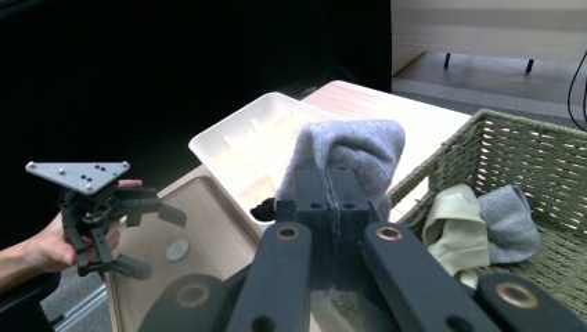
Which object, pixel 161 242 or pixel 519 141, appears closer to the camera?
pixel 519 141

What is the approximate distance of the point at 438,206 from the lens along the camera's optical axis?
276mm

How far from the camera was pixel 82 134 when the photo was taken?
1.113 metres

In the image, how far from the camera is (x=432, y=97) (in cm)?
167.8

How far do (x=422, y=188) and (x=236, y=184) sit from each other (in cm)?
27.5

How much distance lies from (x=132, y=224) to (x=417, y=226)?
360 millimetres

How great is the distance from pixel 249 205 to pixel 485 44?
143.9cm

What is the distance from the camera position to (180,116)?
1300 millimetres

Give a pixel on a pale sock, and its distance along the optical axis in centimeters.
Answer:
(449, 224), 27.0 centimeters

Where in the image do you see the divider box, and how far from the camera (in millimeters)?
(242, 139), 588 millimeters

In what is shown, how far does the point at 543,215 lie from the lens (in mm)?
319

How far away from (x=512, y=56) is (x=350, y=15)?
725 mm

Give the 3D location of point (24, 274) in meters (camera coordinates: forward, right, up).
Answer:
(0.376, -0.338, -0.138)

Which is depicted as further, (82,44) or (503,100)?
(503,100)

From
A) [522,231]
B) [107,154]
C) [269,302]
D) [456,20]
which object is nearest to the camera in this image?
[269,302]

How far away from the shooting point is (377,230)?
7.4cm

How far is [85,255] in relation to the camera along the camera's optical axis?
0.322 metres

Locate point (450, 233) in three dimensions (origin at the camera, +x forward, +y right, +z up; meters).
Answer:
(0.270, 0.142, -0.062)

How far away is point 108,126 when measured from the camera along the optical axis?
115.1cm
